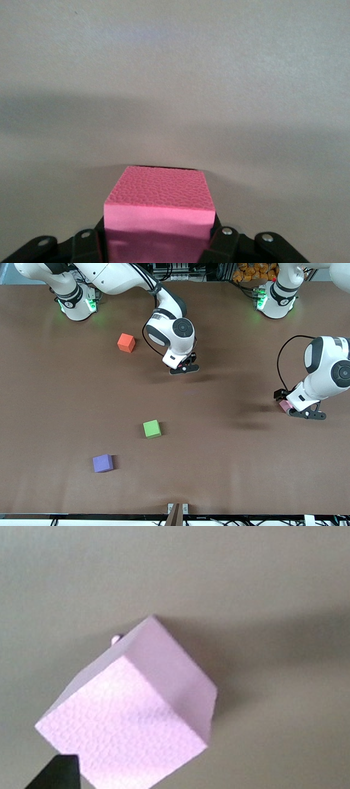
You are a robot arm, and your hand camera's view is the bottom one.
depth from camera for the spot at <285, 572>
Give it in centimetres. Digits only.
25.1

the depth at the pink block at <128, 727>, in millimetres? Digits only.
230

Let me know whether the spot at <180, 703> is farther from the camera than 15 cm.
yes

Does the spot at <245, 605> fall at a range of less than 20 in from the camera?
yes

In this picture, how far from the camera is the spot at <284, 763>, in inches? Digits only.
11.7

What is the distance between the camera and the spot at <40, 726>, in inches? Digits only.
9.4

